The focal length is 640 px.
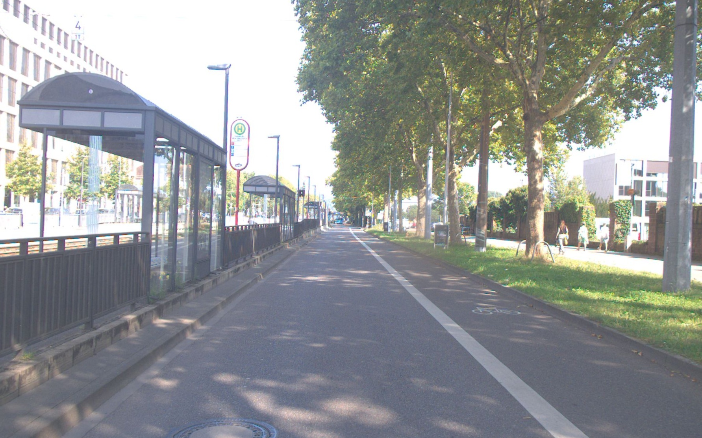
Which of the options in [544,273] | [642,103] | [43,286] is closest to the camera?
[43,286]

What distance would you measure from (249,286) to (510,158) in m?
40.4

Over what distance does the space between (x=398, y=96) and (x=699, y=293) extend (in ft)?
70.3

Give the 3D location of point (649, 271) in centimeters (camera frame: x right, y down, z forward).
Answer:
(903, 153, 1923)

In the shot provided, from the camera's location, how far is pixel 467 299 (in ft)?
40.5

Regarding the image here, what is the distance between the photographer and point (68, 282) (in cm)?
597

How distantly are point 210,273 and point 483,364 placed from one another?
7290 mm

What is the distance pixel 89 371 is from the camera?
569cm

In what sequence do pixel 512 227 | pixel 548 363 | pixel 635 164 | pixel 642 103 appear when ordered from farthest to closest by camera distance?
pixel 512 227 > pixel 635 164 > pixel 642 103 > pixel 548 363

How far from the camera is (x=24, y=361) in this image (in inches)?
200

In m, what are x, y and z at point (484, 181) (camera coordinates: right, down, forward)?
(6.38, -1.73, 30.30)

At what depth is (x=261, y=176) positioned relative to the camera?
29.2 metres

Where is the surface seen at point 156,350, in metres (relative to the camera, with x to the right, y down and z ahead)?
(-2.06, 1.33, 6.74)

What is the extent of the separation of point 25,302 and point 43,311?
0.37 metres

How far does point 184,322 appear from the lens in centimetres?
842

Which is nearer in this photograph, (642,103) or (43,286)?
(43,286)

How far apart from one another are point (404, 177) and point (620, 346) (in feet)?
210

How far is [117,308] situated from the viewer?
7264 millimetres

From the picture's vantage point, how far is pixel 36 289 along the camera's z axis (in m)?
5.31

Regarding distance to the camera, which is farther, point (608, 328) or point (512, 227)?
point (512, 227)

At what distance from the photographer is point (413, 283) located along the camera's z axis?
1527cm

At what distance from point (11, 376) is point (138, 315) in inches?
123

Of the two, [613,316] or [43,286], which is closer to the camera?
[43,286]
